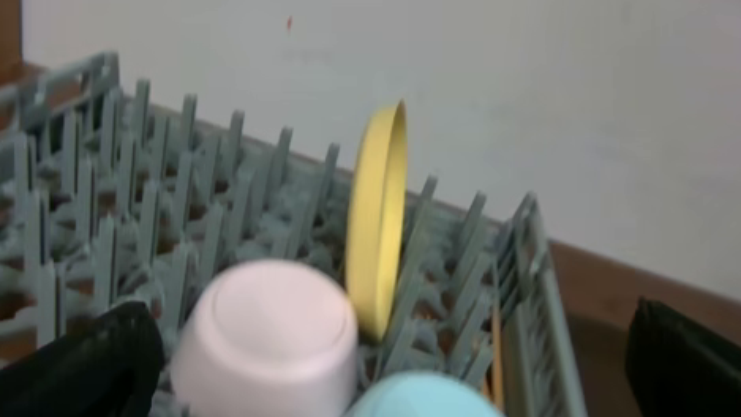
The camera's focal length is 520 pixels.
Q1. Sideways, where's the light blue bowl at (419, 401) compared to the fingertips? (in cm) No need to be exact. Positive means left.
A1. -2

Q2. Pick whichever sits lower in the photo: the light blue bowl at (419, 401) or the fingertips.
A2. the light blue bowl at (419, 401)

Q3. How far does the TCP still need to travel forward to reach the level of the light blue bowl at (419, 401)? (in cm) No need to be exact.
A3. 12

